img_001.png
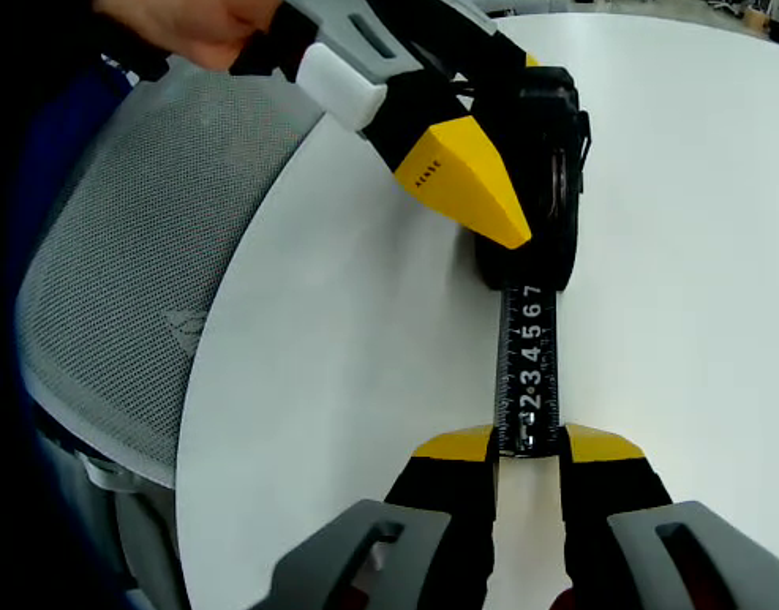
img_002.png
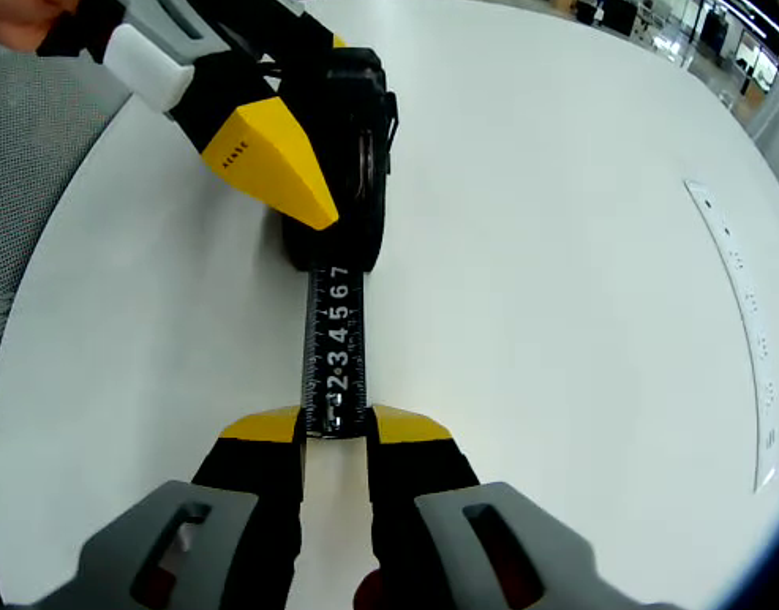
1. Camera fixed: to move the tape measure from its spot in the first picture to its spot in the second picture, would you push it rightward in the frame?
no
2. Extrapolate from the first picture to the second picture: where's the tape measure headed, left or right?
left
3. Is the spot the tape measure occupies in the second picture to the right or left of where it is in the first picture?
left
